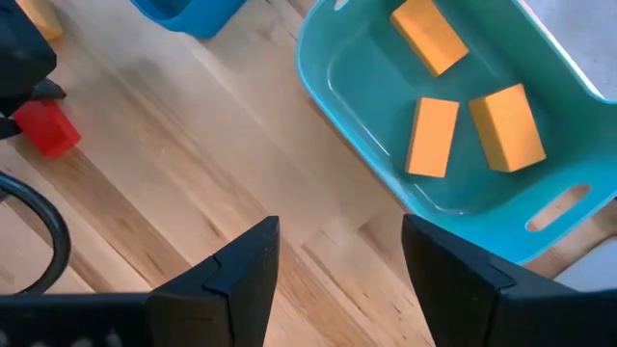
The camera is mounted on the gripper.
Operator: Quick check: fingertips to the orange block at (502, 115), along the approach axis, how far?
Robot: about 13.6 cm
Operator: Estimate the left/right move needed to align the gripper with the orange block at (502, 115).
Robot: 12.9 cm to the right
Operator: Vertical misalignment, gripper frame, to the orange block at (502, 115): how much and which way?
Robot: 1.6 cm up
